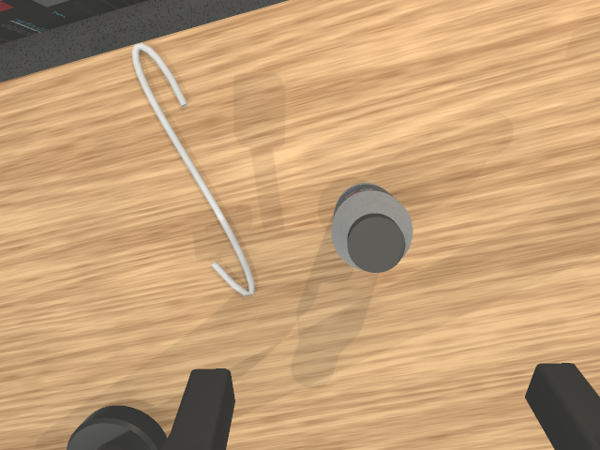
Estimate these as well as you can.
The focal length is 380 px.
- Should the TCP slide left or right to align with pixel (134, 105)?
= left
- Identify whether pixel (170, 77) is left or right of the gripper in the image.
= left
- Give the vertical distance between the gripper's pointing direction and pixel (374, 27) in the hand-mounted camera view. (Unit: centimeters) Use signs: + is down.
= -7.8
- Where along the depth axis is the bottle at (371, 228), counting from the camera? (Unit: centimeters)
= 19.7
